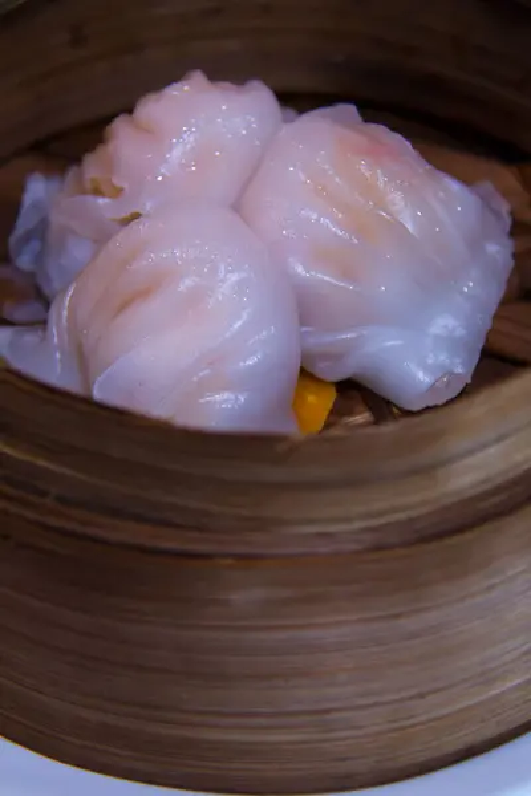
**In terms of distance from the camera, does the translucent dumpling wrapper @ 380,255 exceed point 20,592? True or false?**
true

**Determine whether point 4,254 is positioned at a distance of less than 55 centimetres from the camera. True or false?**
true

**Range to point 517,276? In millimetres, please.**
Estimated at 244 millimetres.

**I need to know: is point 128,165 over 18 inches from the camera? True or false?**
false

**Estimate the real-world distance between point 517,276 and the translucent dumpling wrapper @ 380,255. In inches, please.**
Looks like 1.2 inches.

